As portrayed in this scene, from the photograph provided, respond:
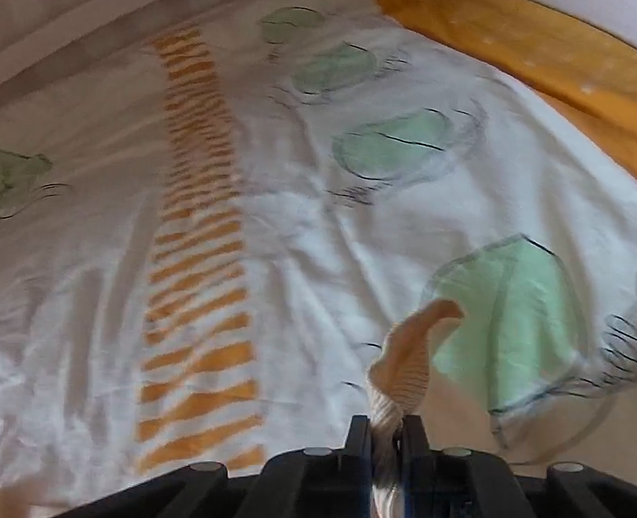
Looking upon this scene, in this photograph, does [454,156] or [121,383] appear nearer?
[121,383]

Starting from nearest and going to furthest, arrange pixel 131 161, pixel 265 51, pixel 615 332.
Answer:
pixel 615 332 < pixel 131 161 < pixel 265 51

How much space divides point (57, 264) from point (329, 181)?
35.1 cm

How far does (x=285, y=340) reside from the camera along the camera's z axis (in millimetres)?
368

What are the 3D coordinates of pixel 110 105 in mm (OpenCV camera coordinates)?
(-408, -302, 915)

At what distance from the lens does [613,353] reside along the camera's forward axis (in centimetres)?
27.3

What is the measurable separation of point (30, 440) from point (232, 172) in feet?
1.225

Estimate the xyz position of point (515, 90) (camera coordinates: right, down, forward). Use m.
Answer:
(0.205, -0.186, 0.505)

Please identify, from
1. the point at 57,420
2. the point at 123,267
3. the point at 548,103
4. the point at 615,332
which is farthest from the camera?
the point at 123,267

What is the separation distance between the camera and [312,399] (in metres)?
0.321

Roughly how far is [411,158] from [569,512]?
17.59 inches

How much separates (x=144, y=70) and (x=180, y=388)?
0.776 m

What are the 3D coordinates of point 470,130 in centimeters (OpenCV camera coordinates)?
(14.6, -12.9, 48.3)

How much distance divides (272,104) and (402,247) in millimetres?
410

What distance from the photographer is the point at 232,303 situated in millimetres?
421

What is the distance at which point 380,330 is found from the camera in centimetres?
34.0

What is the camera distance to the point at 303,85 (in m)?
0.728

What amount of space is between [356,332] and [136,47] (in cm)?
90.8

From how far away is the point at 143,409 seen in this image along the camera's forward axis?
1.201ft

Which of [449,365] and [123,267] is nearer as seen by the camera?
[449,365]

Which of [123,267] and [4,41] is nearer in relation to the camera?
[123,267]

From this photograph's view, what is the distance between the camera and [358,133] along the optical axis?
571 mm

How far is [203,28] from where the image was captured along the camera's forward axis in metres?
0.965
